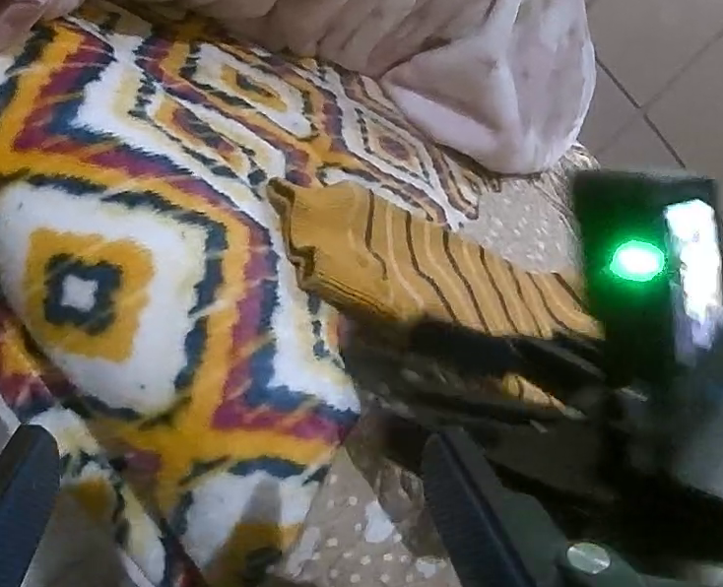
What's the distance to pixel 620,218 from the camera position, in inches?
7 in
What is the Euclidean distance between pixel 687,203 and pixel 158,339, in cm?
18 cm
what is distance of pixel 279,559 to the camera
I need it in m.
0.20 m
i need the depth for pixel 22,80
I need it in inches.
8 in
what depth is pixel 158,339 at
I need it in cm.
19 cm
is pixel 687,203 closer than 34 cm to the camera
yes
